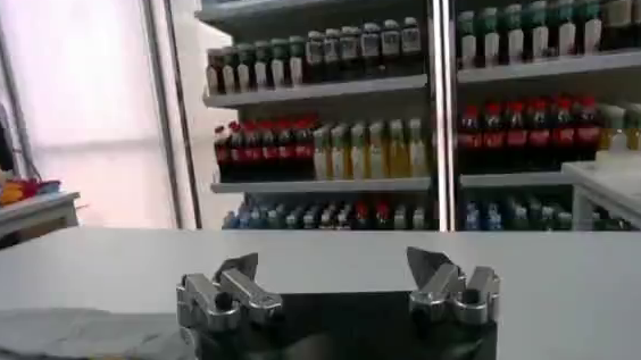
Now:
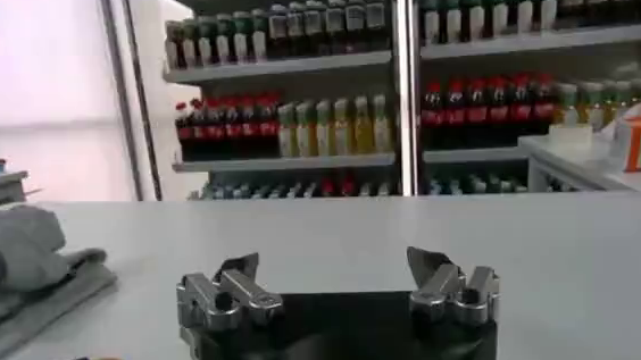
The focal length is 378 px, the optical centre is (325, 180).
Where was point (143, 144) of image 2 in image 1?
[183, 166]
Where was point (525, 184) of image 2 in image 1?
[569, 211]
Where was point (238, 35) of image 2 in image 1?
[275, 61]
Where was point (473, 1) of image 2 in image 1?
[511, 24]
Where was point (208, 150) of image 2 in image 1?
[245, 172]
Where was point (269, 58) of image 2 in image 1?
[306, 83]
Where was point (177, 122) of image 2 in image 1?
[216, 144]
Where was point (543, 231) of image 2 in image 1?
[596, 273]
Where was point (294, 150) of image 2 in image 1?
[330, 173]
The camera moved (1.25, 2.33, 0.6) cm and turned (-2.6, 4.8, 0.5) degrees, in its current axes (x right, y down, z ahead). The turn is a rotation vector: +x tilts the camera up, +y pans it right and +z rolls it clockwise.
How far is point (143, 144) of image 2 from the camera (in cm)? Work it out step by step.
Same point in image 1: (183, 166)
Lens distortion: small
With the camera's turn undone = (183, 166) rotated by (2.6, -4.8, -0.5) degrees = (145, 149)
Parallax in y = 149 - 144 = 5 px, too small to triangulate
Depth ~ 222.3 cm
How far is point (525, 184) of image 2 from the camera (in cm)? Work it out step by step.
Same point in image 1: (569, 211)
Lens distortion: small
With the camera's turn undone = (569, 211) rotated by (2.6, -4.8, -0.5) degrees = (526, 191)
Parallax in y = 191 - 184 = 7 px, too small to triangulate
Depth ~ 134.8 cm
